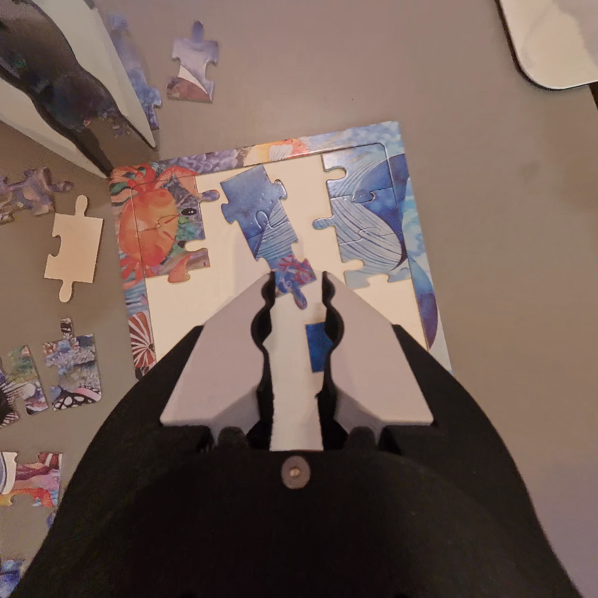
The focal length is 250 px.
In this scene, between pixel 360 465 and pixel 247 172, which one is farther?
pixel 247 172

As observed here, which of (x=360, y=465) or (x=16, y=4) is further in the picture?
(x=16, y=4)

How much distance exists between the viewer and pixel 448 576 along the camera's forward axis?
0.038 metres

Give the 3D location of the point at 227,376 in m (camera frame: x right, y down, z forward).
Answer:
(-0.021, 0.023, 0.074)

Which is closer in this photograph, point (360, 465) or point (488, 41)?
point (360, 465)

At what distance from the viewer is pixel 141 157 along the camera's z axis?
18.4cm

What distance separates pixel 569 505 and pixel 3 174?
0.458 meters

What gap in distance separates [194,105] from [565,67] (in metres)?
0.276

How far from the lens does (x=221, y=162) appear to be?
0.606 ft

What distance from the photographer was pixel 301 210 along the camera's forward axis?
0.183 metres

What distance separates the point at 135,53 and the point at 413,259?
10.19 inches

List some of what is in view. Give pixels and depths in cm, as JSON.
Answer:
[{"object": "grey table", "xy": [356, 80], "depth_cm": 18.9}]

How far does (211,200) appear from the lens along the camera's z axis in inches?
7.20

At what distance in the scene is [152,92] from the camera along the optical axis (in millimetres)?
188

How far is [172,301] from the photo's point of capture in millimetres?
178

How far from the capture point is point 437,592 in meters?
0.037

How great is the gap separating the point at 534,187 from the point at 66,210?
1.119 feet

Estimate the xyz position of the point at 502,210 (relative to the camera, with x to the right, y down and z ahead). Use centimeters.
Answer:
(14.9, -6.4, 18.3)
